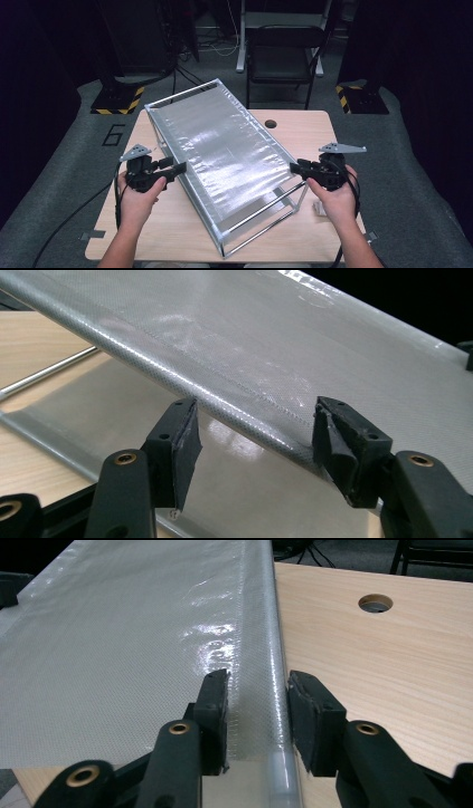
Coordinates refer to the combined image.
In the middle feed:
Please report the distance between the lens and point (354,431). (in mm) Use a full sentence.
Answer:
From the look of it, point (354,431) is 77 millimetres from the camera.
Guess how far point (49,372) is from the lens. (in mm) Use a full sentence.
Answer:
The depth at point (49,372) is 312 millimetres.
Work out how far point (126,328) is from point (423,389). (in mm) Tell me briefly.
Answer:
Straight-line distance, point (126,328) to point (423,389): 244 millimetres.
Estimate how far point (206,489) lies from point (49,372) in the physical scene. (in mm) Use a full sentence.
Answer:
Point (206,489) lies at a distance from point (49,372) of about 255 millimetres.
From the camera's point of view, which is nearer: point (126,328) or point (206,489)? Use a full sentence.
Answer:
Of point (126,328) and point (206,489), the shallower in depth is point (126,328).
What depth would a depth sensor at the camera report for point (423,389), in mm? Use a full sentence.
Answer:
From the viewpoint of this photo, point (423,389) is 214 millimetres away.
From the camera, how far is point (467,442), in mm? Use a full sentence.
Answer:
Measured from the camera, point (467,442) is 183 millimetres away.
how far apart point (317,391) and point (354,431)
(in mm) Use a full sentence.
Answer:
A straight line from point (317,391) to point (354,431) would be 104 millimetres long.
